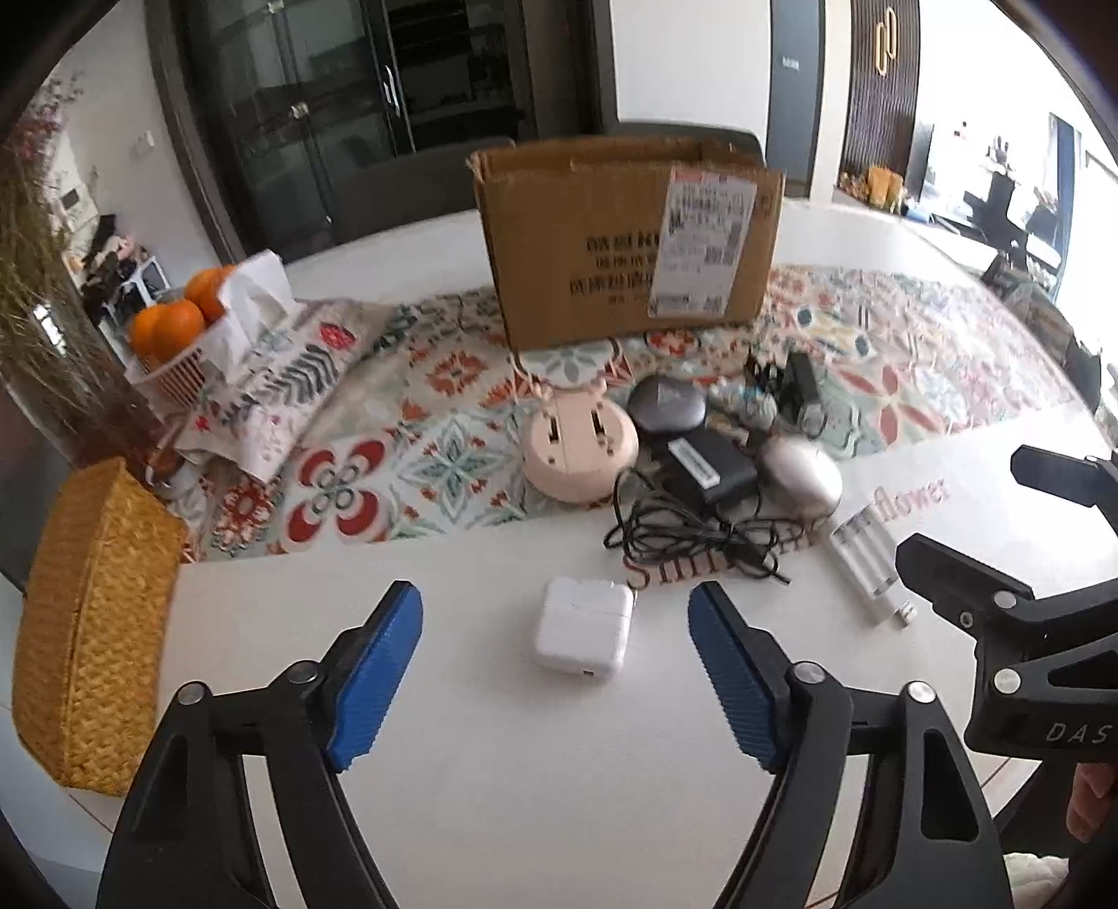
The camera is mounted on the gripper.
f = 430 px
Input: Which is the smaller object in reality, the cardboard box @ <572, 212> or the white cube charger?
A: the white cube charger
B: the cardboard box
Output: A
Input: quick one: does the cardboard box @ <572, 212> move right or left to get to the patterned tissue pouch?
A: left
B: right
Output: A
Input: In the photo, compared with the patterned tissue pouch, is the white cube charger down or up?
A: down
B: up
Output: A
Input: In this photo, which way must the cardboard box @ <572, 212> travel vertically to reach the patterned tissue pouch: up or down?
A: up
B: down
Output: B
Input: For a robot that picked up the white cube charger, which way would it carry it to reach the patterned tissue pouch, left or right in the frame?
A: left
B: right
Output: A
